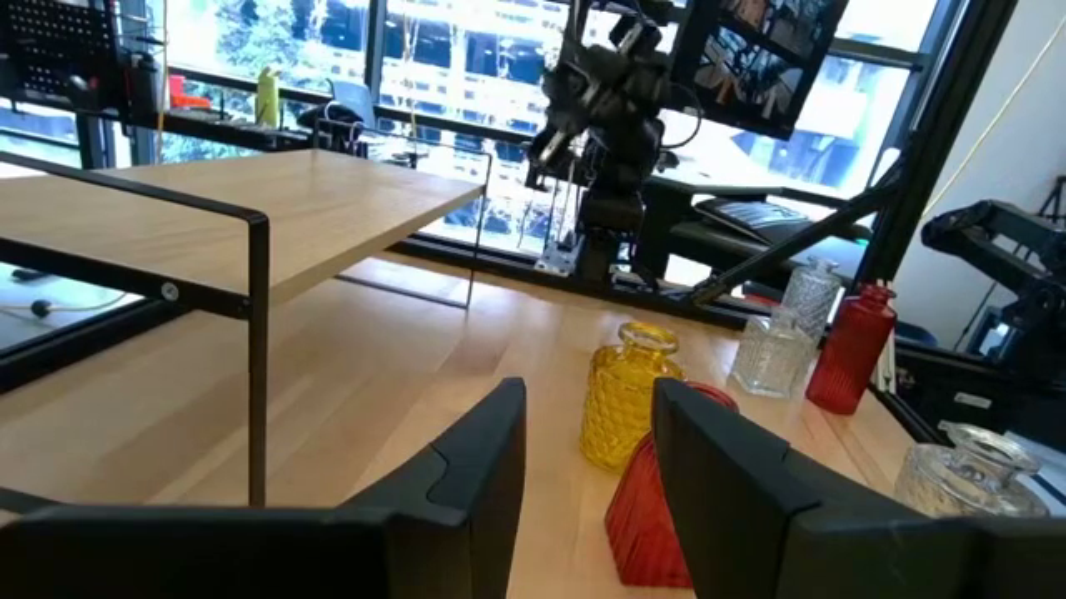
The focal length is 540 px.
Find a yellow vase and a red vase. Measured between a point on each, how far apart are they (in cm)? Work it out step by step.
Yellow vase: at (630, 363), depth ≈ 37.0 cm
Red vase: at (863, 325), depth ≈ 55.0 cm
Difference across the image ≈ 27.2 cm
Depth difference = 55.0 - 37.0 = 18.0 cm
Total distance = √(difference across the image² + depth difference²) = √(27.2² + 18.0²) = 32.6 cm
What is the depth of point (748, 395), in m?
0.556
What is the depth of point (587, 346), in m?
0.592
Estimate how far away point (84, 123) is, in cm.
200.5
